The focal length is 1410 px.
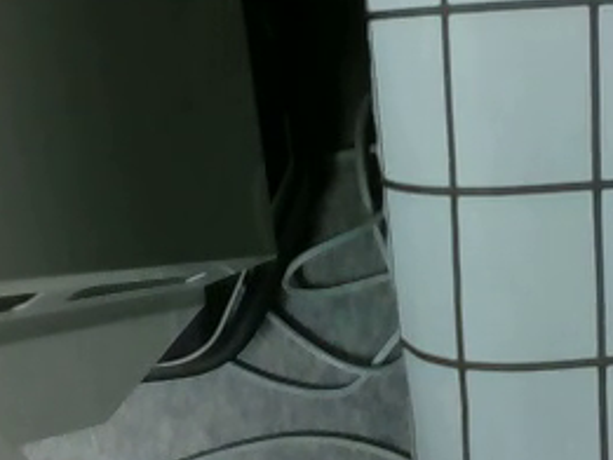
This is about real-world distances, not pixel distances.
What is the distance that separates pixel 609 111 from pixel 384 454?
77.0cm

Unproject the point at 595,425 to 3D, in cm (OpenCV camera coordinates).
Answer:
(8.1, 5.5, 39.1)

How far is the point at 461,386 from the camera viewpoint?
0.40 metres

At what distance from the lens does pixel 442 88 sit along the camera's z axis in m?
0.38

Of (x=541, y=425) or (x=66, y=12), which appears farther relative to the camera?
(x=66, y=12)

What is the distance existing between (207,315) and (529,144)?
0.71 meters

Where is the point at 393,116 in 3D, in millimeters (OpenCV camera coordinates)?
(24, -32, 394)

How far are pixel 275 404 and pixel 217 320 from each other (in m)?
0.10

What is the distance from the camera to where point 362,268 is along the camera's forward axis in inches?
43.32

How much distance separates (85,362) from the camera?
87.1 cm

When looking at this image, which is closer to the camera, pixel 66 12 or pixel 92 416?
pixel 66 12

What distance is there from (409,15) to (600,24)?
2.00 inches

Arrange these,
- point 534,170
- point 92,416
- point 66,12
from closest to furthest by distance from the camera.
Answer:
point 534,170, point 66,12, point 92,416

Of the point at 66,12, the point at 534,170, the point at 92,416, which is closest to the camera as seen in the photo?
the point at 534,170

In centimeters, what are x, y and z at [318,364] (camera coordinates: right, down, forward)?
(0.9, 10.8, 112.4)

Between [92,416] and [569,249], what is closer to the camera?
[569,249]

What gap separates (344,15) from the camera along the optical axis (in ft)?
3.31

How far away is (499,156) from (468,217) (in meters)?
0.02

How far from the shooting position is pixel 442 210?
15.31 inches

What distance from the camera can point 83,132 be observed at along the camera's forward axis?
2.239 feet

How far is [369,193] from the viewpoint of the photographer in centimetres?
105.7

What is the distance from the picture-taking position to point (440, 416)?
1.319 ft

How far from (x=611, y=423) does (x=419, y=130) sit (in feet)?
0.32
